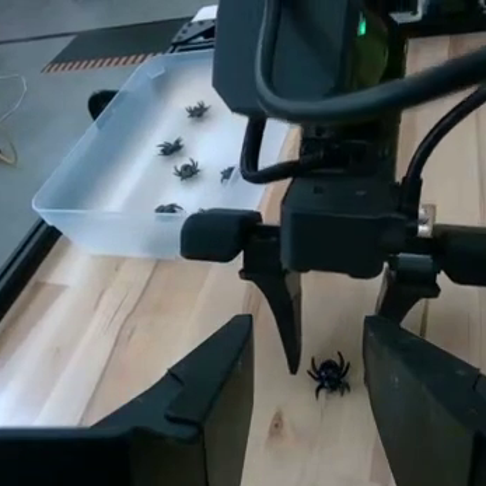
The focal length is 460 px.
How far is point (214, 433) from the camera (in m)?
0.063
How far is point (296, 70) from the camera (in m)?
0.163
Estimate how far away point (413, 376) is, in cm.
7.6
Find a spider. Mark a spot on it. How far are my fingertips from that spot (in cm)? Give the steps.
Where the fingertips would meet: at (310, 335), depth ≈ 11.0 cm
Spider: at (328, 374), depth ≈ 29.5 cm
Ahead = object depth - fingertip depth = 29.5 - 11.0 = 18.5 cm
Right of the fingertips ≈ 2.9 cm
Down from the fingertips ≈ 5.8 cm
Total distance = √(ahead² + right² + down²) = √(18.5² + 2.9² + 5.8²) = 19.6 cm
